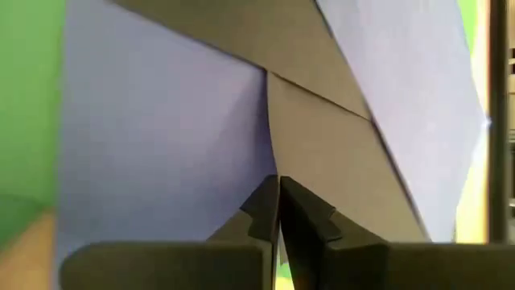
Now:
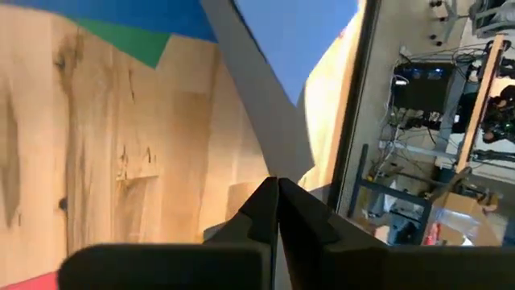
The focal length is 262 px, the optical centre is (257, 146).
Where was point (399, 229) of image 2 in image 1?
out of view
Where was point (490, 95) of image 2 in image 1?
out of view
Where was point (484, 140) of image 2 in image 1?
out of view
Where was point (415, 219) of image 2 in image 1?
out of view
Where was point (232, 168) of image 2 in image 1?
out of view
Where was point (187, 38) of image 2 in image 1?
hidden
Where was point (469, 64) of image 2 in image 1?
out of view
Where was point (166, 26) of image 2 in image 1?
hidden
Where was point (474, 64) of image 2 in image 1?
out of view
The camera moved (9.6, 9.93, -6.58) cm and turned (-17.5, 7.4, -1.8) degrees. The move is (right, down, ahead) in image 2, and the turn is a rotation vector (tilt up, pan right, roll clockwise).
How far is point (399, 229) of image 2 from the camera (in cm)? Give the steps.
In image 1: out of view, so can't triangulate
Estimated depth ~ 269.0 cm
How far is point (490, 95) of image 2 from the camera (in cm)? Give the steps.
In image 1: out of view, so can't triangulate
Estimated depth ~ 209.3 cm
